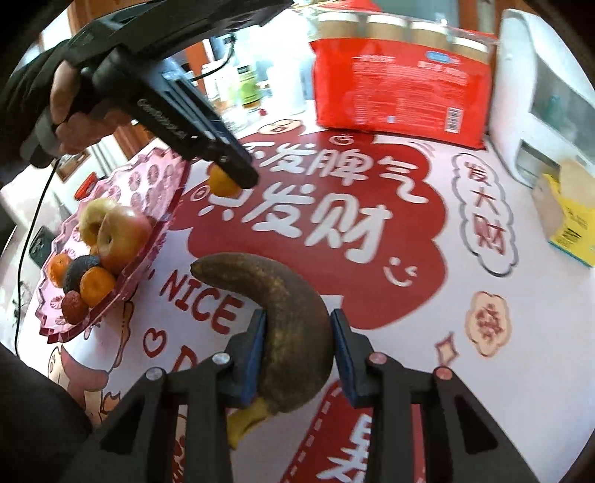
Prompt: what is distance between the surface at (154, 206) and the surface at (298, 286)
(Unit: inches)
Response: approx. 9.9 inches

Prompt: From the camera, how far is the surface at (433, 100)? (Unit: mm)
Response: approx. 225 millimetres

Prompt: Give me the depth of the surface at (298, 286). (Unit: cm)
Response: approx. 12.4 centimetres

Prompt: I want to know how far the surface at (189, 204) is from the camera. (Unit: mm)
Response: approx. 266 millimetres

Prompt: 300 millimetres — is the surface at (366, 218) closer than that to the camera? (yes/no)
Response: yes

